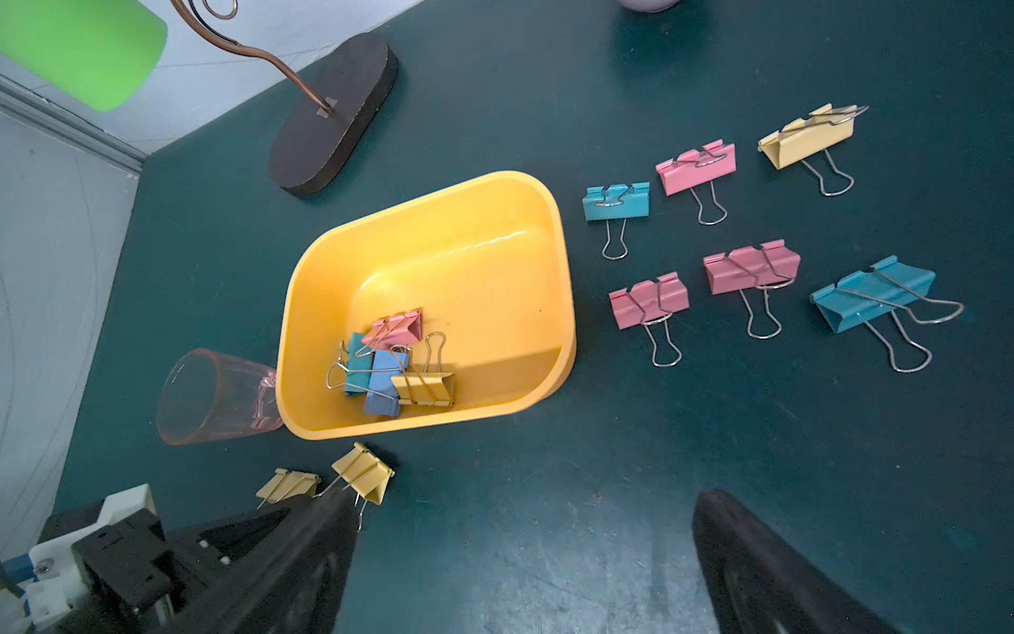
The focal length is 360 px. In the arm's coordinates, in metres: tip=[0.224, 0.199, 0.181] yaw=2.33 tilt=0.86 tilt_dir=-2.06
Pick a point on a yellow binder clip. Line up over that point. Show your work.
Yellow binder clip: at (811, 135)
Spot straight below the gripper: (604, 471)
Gap right in the picture ≈ 0.161 m
Gap up in the picture ≈ 0.211 m
Picture right, in the arm's axes = (cos(yaw), sin(yaw)) = (cos(2.33), sin(2.33)) = (-0.688, 0.725)
Picture up, in the arm's axes = (-sin(yaw), cos(yaw)) = (-0.725, -0.688)
Move = gap right * picture right + gap up * picture up = 0.161 * (-0.688, 0.725) + 0.211 * (-0.725, -0.688) = (-0.264, -0.028) m
Goal = tip + move = (0.224, 0.199) + (-0.264, -0.028) = (-0.040, 0.171) m
Distance to move = sqrt((-0.264)^2 + (-0.028)^2) = 0.265 m
Lined up to begin with (within 0.02 m)? 0.265 >= 0.02, so no
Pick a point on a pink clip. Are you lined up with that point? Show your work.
Pink clip: at (751, 267)
Spot straight below the gripper: (604, 471)
Gap right in the picture ≈ 0.106 m
Gap up in the picture ≈ 0.121 m
Picture right, in the arm's axes = (cos(yaw), sin(yaw)) = (cos(2.33), sin(2.33)) = (-0.688, 0.725)
Picture up, in the arm's axes = (-sin(yaw), cos(yaw)) = (-0.725, -0.688)
Move = gap right * picture right + gap up * picture up = 0.106 * (-0.688, 0.725) + 0.121 * (-0.725, -0.688) = (-0.161, -0.006) m
Goal = tip + move = (0.224, 0.199) + (-0.161, -0.006) = (0.063, 0.193) m
Distance to move = sqrt((-0.161)^2 + (-0.006)^2) = 0.161 m
Lined up (within 0.02 m)? 0.161 >= 0.02, so no
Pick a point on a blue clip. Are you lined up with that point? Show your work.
Blue clip: at (385, 406)
Spot straight below the gripper: (604, 471)
Gap right in the picture ≈ -0.180 m
Gap up in the picture ≈ 0.044 m
Picture right, in the arm's axes = (cos(yaw), sin(yaw)) = (cos(2.33), sin(2.33)) = (-0.688, 0.725)
Picture up, in the arm's axes = (-sin(yaw), cos(yaw)) = (-0.725, -0.688)
Move = gap right * picture right + gap up * picture up = -0.180 * (-0.688, 0.725) + 0.044 * (-0.725, -0.688) = (0.092, -0.161) m
Goal = tip + move = (0.224, 0.199) + (0.092, -0.161) = (0.316, 0.038) m
Distance to move = sqrt(0.092^2 + (-0.161)^2) = 0.185 m
Lined up (within 0.02 m)? 0.185 >= 0.02, so no
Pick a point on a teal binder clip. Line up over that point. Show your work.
Teal binder clip: at (618, 201)
Spot straight below the gripper: (604, 471)
Gap right in the picture ≈ 0.027 m
Gap up in the picture ≈ 0.181 m
Picture right, in the arm's axes = (cos(yaw), sin(yaw)) = (cos(2.33), sin(2.33)) = (-0.688, 0.725)
Picture up, in the arm's axes = (-sin(yaw), cos(yaw)) = (-0.725, -0.688)
Move = gap right * picture right + gap up * picture up = 0.027 * (-0.688, 0.725) + 0.181 * (-0.725, -0.688) = (-0.150, -0.105) m
Goal = tip + move = (0.224, 0.199) + (-0.150, -0.105) = (0.074, 0.094) m
Distance to move = sqrt((-0.150)^2 + (-0.105)^2) = 0.183 m
Lined up to begin with (within 0.02 m)? 0.183 >= 0.02, so no
